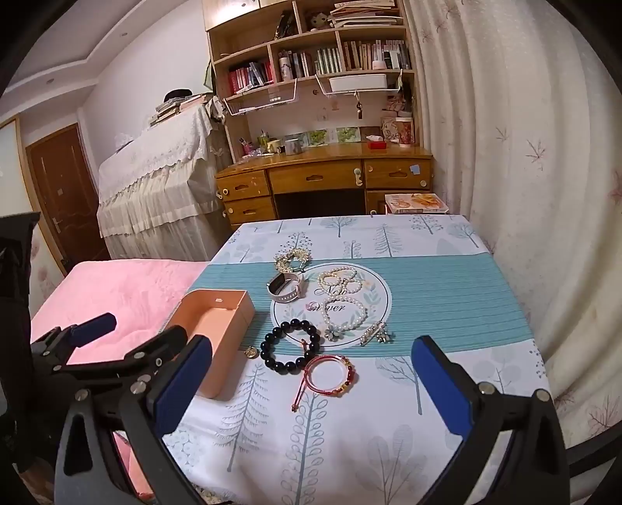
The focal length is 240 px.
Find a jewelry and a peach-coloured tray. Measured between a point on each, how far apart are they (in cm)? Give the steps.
Jewelry: pixel (335, 330), depth: about 34.0 cm
Peach-coloured tray: pixel (219, 314), depth: about 40.2 cm
Gap in the image plane: about 20.3 cm
Depth gap = 40.2 - 34.0 = 6.2 cm
Distance = sqrt(gap in the image plane^2 + depth gap^2) = sqrt(20.3^2 + 6.2^2) = 21.2 cm
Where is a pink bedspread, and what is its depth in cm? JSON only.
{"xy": [141, 291], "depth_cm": 73.3}
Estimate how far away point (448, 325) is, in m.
0.31
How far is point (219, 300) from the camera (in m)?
0.40
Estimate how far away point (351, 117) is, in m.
1.33
